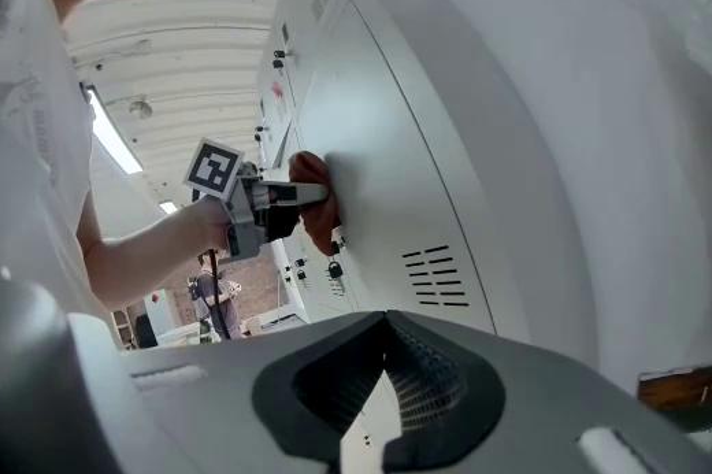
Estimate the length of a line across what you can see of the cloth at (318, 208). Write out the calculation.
Physical span ≈ 16.1 cm
Opposite edges: (302, 151), (332, 255)
Apparent span = √((332 − 302)² + (255 − 151)²) = 108 px
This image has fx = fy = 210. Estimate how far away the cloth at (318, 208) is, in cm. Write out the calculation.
Depth = focal length × physical span ÷ apparent span = 210 × 16.1 ÷ 108 = 31.3 cm
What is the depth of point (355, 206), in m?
0.279
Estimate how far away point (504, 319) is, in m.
0.139
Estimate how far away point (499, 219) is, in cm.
13.5
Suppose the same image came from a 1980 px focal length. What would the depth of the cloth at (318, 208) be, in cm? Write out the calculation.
Depth = focal length × physical span ÷ apparent span = 1980 × 16.1 ÷ 108 = 295.2 cm
